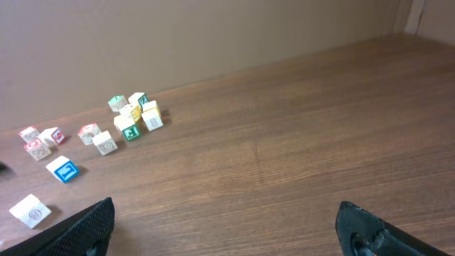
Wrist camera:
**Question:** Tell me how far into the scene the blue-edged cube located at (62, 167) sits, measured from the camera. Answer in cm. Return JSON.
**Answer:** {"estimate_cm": 38.2}

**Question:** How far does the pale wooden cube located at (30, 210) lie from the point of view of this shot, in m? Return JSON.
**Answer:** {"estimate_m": 0.318}

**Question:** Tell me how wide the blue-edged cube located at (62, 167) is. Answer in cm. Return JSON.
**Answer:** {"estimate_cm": 4.3}

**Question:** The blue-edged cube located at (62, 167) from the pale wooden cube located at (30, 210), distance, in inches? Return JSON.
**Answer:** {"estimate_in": 3.2}

